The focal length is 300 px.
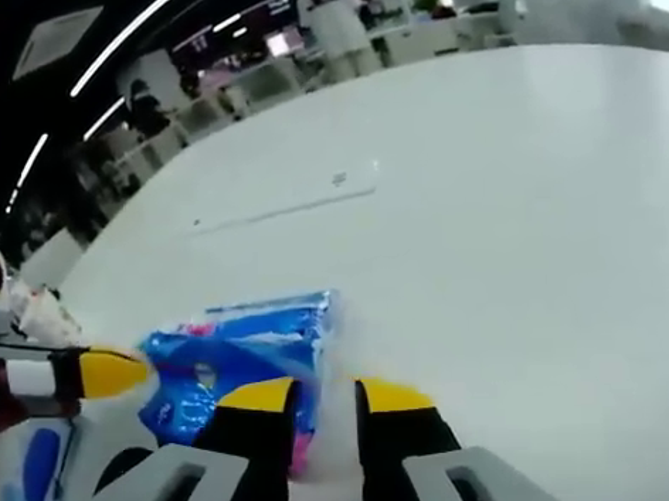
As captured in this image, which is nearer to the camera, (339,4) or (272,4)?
(339,4)

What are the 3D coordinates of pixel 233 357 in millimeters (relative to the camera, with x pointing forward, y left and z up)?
(144, 52, -56)

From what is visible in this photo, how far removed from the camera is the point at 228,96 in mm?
2359

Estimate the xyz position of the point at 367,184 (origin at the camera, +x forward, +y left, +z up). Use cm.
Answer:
(27.8, -3.2, 6.2)

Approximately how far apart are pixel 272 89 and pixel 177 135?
1.281 meters

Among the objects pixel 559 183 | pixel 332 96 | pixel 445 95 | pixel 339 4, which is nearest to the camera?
pixel 559 183

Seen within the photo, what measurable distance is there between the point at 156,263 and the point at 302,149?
10.19 inches

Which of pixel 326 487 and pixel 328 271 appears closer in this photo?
pixel 326 487

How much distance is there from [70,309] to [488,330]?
58.3 cm

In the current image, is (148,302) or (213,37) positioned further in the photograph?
(213,37)

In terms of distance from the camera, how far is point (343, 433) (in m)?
0.125

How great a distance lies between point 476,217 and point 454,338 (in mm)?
96

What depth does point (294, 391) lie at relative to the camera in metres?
0.097

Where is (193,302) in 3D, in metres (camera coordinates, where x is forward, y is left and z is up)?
(0.245, 0.125, -0.047)

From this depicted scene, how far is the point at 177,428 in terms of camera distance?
5.03 inches

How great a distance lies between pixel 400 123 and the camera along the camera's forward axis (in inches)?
14.31

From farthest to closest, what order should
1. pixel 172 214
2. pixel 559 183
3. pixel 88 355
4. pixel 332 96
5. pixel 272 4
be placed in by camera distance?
pixel 272 4, pixel 332 96, pixel 172 214, pixel 559 183, pixel 88 355

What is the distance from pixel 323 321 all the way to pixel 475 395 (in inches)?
3.39

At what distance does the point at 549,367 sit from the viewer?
0.106m

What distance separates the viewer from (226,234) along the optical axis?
31.6 centimetres

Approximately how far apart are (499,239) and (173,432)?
22.4cm

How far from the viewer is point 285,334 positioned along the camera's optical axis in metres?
0.149

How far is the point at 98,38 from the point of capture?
2.205 metres
